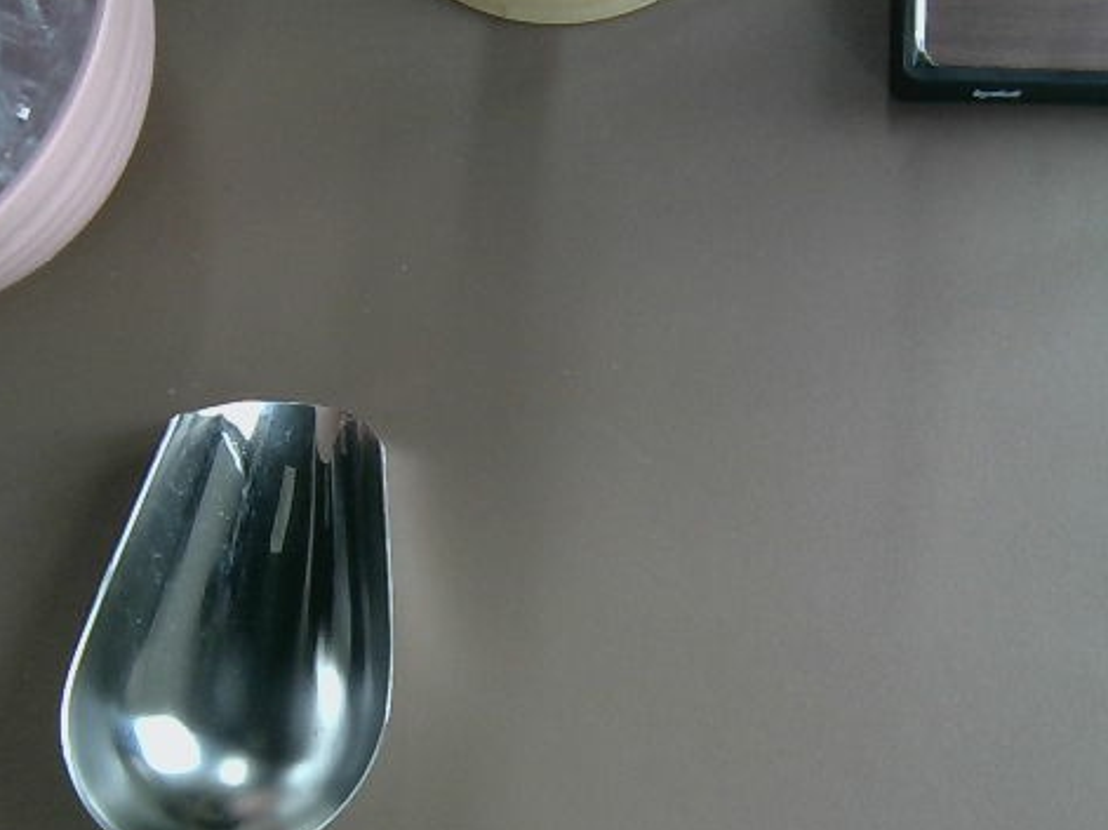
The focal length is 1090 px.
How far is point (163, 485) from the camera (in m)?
0.35
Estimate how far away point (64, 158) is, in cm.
28.8
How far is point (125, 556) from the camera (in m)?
0.34
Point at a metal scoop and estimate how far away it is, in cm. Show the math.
Location: (231, 661)
Edges: (67, 679), (356, 792)
Apparent size = sqrt((356 - 67)**2 + (792 - 679)**2) = 310 px
True size ~ 9.4 cm
Depth = focal length * true size / apparent size = 1090 * 9.4 / 310 = 33.1 cm
